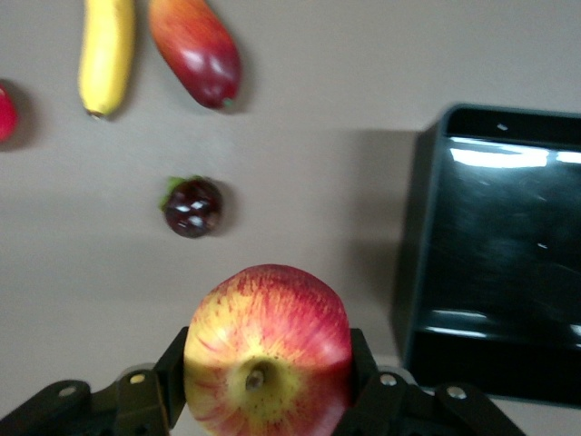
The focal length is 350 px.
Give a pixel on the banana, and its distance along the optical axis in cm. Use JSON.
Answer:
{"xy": [105, 54], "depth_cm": 33.2}

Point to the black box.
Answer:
(413, 263)

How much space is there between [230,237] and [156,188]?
0.097 meters

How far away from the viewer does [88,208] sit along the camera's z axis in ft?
1.281

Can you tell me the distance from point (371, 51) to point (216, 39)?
15.7 cm

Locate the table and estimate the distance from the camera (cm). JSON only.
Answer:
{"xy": [318, 163], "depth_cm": 37.8}

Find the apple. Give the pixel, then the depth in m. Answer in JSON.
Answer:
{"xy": [268, 349], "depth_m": 0.122}

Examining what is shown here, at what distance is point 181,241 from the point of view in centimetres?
39.4

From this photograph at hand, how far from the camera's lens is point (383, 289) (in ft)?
1.302

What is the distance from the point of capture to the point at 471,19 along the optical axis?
353 millimetres

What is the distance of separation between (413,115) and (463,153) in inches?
2.60

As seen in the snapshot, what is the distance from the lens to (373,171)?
37.8 centimetres

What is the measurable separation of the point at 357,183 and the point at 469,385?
0.288 m

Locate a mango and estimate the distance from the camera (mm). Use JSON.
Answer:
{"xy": [197, 50], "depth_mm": 311}

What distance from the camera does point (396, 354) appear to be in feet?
1.341

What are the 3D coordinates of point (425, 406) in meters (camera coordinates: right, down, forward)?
(0.040, 0.056, 0.107)

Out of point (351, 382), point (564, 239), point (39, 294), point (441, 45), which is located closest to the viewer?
point (351, 382)

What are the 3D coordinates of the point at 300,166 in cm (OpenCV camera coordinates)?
(0.7, -5.9, 37.9)

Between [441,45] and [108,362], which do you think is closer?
[441,45]

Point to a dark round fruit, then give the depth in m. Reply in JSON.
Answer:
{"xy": [192, 207], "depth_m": 0.337}

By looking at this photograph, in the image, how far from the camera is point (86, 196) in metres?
0.389

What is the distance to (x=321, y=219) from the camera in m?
0.387

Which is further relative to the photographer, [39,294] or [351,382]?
[39,294]
